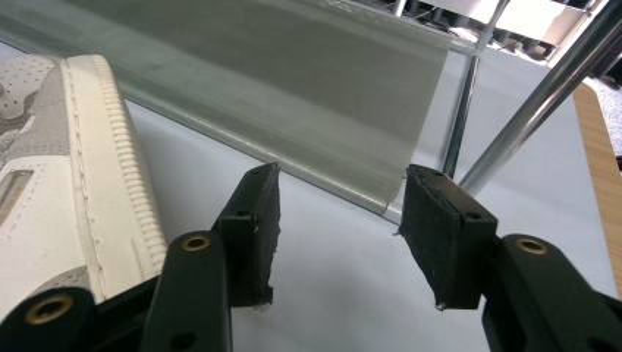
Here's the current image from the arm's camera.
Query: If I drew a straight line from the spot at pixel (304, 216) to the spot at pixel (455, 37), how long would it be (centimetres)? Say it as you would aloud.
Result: thirty centimetres
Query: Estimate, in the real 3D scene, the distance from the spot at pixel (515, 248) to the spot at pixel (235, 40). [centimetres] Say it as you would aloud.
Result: thirty centimetres
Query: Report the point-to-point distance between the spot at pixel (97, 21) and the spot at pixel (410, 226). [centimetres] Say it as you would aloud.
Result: thirty-three centimetres
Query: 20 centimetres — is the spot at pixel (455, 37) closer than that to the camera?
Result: no
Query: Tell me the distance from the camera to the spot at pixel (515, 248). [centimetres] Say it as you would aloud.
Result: seven centimetres
